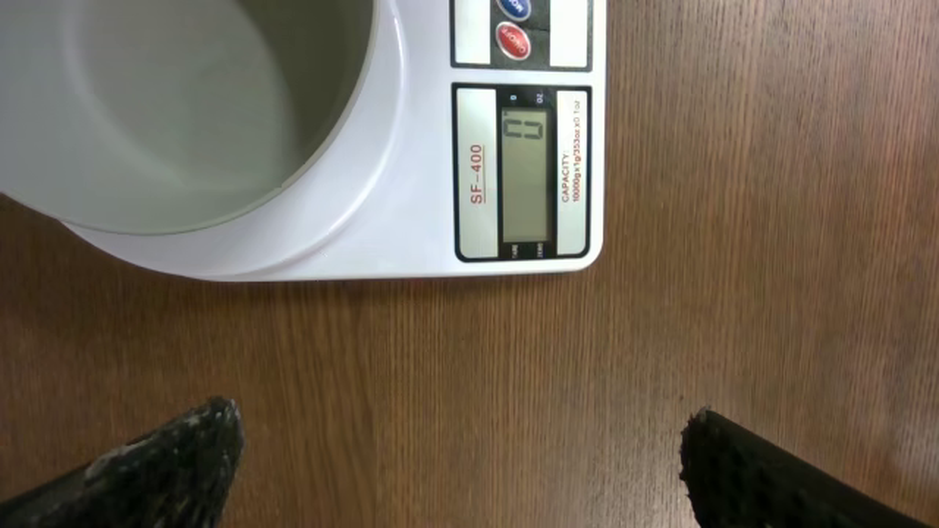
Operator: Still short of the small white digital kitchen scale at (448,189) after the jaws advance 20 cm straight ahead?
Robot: no
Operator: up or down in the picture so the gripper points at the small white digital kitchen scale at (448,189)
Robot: up
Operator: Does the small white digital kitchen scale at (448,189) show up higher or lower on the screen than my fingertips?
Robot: higher
